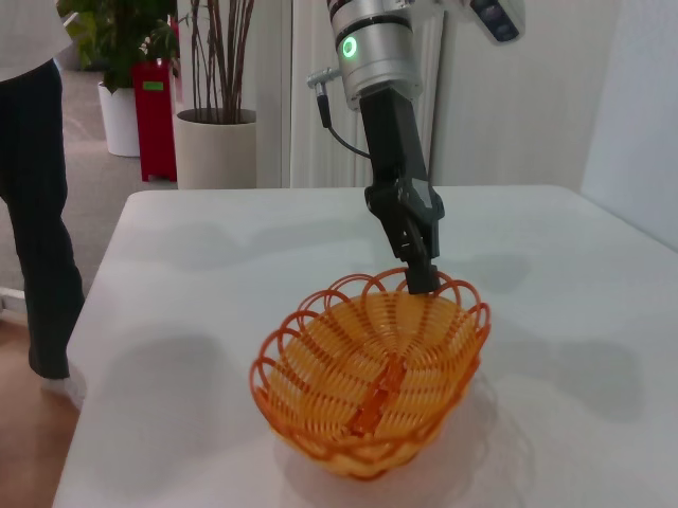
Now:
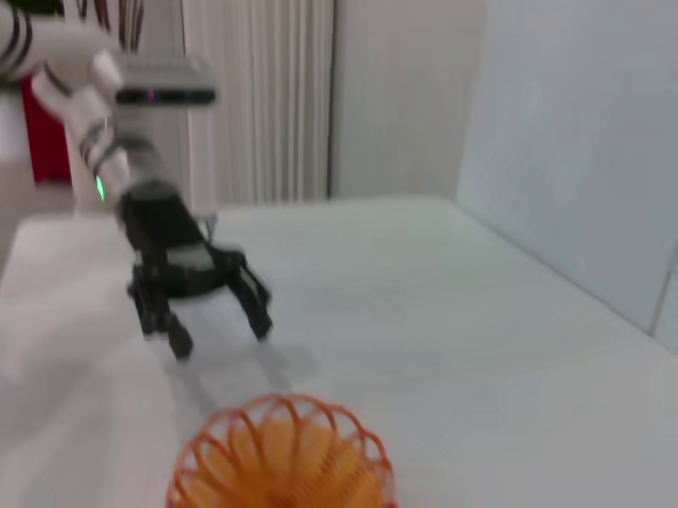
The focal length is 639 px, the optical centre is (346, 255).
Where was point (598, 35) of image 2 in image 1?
out of view
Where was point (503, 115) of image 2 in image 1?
[639, 90]
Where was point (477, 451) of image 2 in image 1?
[622, 442]
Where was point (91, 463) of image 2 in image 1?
[192, 417]
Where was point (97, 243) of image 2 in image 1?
[203, 213]
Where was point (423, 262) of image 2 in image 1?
[543, 246]
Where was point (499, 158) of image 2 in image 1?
[632, 137]
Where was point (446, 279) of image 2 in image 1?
[571, 263]
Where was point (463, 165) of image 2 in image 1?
[587, 148]
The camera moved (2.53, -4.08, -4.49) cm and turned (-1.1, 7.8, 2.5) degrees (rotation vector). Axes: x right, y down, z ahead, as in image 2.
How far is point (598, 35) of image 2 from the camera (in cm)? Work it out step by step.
In image 1: out of view, so can't triangulate
Estimated depth ≈ 69.2 cm
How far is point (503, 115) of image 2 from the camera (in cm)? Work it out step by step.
In image 1: (639, 90)
Lens distortion: small
With the camera's turn undone = (639, 90) rotated by (1.1, -7.8, -2.5) degrees = (533, 75)
Parallax in y = 75 - 115 = -40 px
Pixels from centre = 75 - 255 = -180 px
Depth = (focal length · move down - pixels from centre · move ahead) / parallax = (639 · (-4.08) - (-180) · (-4.49)) / (-40) = (-2607.12 - 808.2) / (-40) = -3415.32 / (-40) = 85.4 cm
